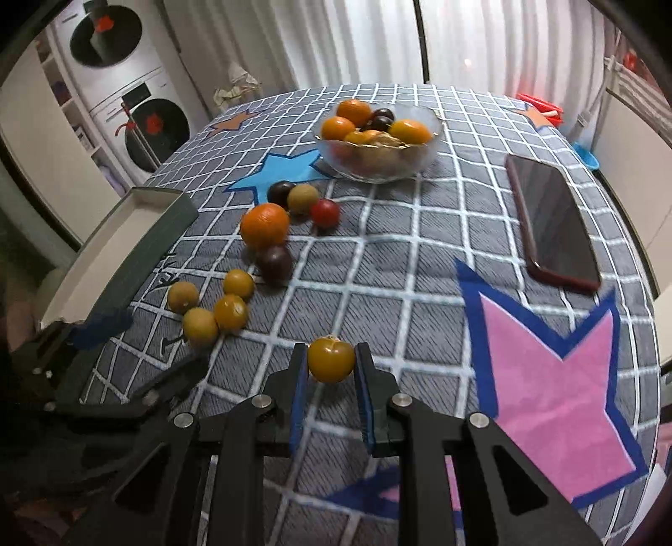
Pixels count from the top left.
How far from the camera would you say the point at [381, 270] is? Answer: Approximately 168 mm
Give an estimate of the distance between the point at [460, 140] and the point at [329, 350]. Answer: Approximately 291 mm
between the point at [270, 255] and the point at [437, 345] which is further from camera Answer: The point at [270, 255]
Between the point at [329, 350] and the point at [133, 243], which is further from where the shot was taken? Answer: The point at [133, 243]
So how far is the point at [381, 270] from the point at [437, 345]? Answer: Approximately 61 mm
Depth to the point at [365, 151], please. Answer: Approximately 181 mm
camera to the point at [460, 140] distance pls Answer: Approximately 245 mm
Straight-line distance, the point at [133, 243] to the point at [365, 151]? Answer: Approximately 307 mm
